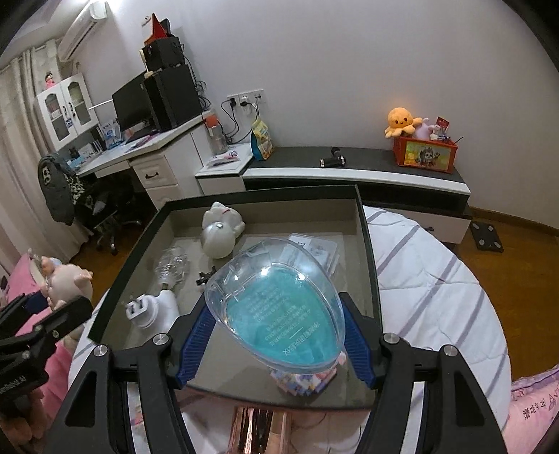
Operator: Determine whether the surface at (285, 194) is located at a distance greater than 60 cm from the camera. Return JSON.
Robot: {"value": false}
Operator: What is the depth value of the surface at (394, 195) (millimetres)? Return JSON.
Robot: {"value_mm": 928}
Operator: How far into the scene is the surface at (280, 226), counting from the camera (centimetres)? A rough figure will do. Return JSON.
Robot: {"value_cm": 30}
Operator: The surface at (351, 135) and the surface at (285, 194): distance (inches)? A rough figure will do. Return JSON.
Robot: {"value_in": 43}
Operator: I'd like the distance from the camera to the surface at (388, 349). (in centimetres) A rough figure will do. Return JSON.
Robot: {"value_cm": 6}
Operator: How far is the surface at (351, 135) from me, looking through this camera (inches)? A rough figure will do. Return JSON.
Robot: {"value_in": 45}
